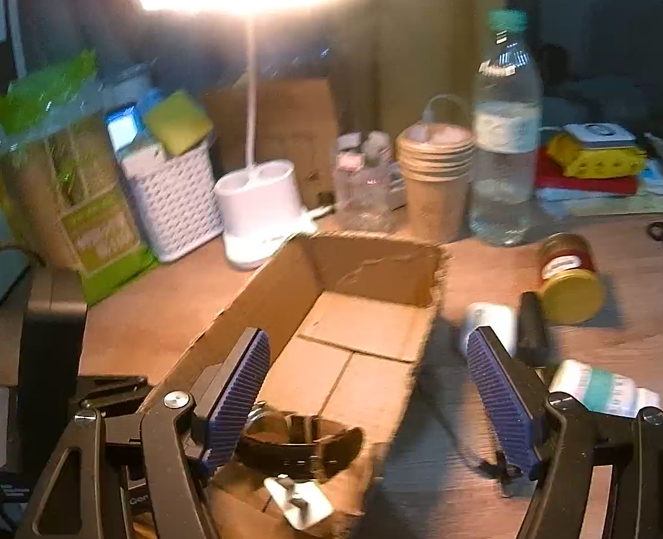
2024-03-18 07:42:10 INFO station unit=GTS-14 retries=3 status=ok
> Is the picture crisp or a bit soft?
A bit soft and grainy
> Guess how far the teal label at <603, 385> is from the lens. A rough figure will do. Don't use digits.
Fifteen centimetres
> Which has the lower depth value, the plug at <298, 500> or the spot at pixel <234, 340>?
The plug at <298, 500>
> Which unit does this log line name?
GTS-14
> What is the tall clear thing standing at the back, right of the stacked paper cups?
It is a plastic bottle with a green cap.
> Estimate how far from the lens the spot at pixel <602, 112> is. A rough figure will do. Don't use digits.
Forty-five centimetres
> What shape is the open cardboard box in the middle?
Rectangular
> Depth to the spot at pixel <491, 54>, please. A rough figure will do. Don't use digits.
Twenty-three centimetres
